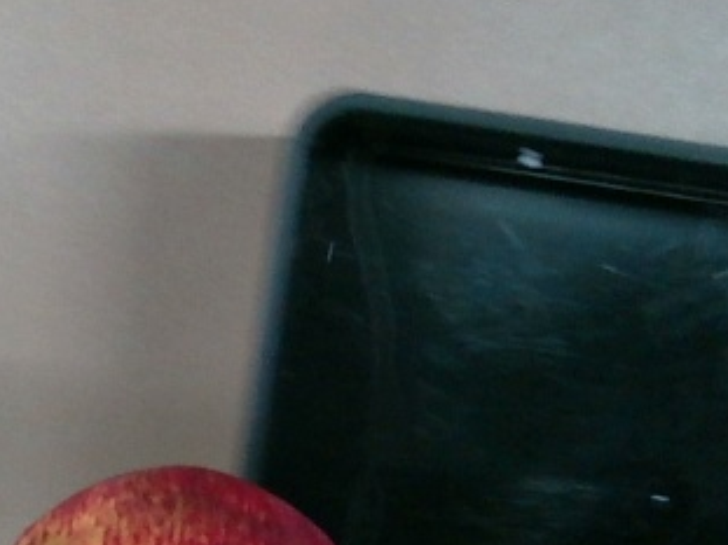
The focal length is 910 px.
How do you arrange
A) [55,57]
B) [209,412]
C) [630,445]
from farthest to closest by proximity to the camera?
[630,445] > [209,412] > [55,57]

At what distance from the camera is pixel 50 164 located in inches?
11.49

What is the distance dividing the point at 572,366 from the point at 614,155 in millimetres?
116

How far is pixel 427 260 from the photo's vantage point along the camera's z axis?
0.313m

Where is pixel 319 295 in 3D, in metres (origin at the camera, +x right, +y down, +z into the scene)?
(-0.016, 0.008, 0.310)

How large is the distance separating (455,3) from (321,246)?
0.087m

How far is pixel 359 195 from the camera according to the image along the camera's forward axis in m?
0.307

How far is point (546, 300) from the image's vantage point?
321 millimetres

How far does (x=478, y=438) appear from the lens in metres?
0.326

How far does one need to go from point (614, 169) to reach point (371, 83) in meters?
0.082

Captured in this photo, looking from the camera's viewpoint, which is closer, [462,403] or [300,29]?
[300,29]

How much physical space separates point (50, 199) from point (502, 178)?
149 mm

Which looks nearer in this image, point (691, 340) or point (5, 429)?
point (5, 429)

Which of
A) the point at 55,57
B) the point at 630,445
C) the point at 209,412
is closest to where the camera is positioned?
the point at 55,57

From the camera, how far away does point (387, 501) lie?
325 millimetres

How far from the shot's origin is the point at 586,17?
31.0 cm

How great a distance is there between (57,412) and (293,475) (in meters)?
0.087

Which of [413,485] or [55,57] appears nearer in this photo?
[55,57]

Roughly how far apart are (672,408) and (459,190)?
0.109 m

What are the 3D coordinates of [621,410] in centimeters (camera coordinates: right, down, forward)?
(8.9, 4.9, 33.1)

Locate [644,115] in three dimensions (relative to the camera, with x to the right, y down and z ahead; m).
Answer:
(0.090, -0.050, 0.318)

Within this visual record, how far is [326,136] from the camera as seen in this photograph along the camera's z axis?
0.734 ft

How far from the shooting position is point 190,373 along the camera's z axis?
12.16 inches
